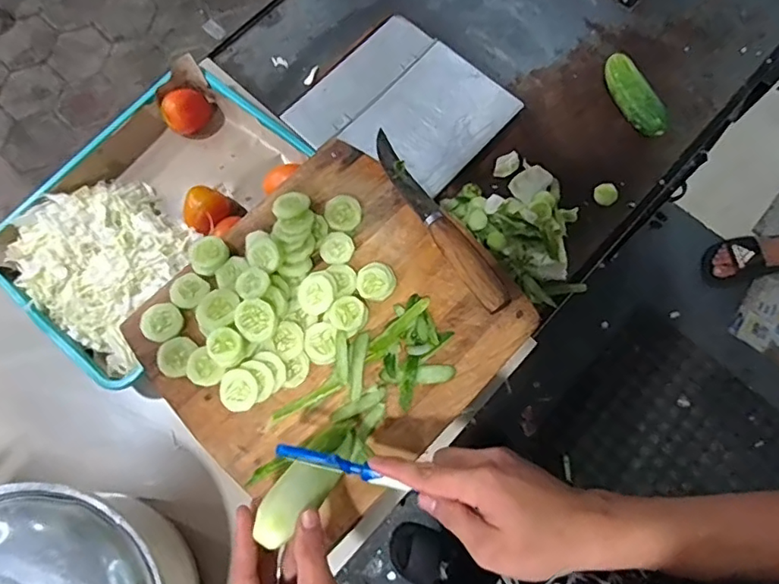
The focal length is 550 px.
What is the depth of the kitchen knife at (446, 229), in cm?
52.3
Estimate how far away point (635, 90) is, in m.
0.706
